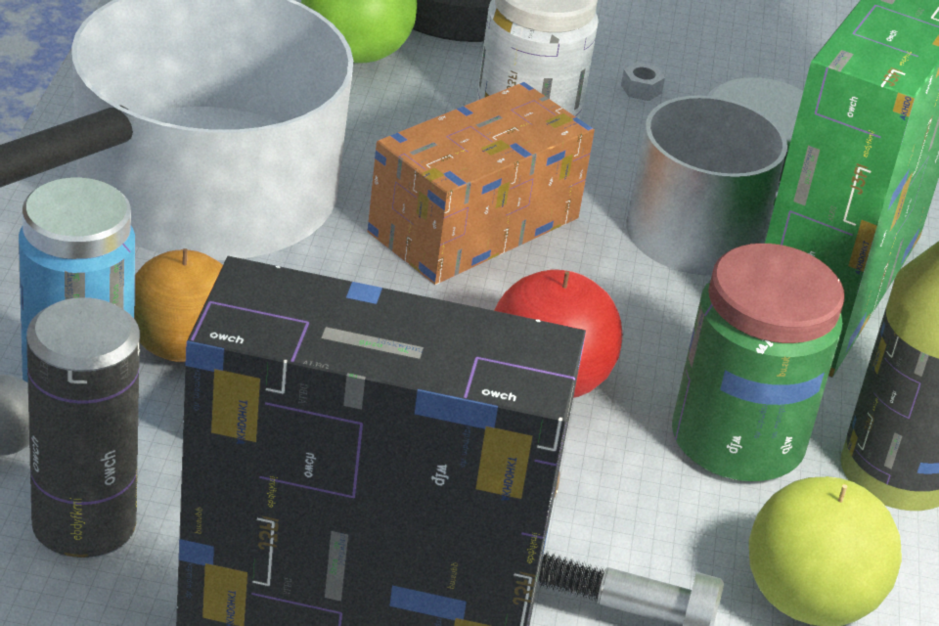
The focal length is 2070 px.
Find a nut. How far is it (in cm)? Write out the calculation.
Position in the image: (643, 81)
Edges: (622, 77), (662, 85)
Size in pixels = sqrt((662 - 622)^2 + (85 - 77)^2) = 41 px
Actual size: about 2.9 cm
Depth = focal length * actual size / size in pixels = 2070 * 2.9 / 41 = 146.4 cm
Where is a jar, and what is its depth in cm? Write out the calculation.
Position in the image: (758, 362)
Edges: (729, 478), (787, 247)
Size in pixels = sqrt((787 - 729)^2 + (478 - 247)^2) = 238 px
Actual size: about 13.2 cm
Depth = focal length * actual size / size in pixels = 2070 * 13.2 / 238 = 114.8 cm
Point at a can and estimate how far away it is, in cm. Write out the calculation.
Position in the image: (83, 426)
Edges: (29, 427), (137, 427)
Size in pixels = 137 - 29 = 108 px
Actual size: about 5.2 cm
Depth = focal length * actual size / size in pixels = 2070 * 5.2 / 108 = 99.7 cm
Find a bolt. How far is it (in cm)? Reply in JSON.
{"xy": [636, 592], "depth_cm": 103.9}
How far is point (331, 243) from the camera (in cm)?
128.0
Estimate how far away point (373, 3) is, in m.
1.396
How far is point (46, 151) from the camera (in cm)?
114.6
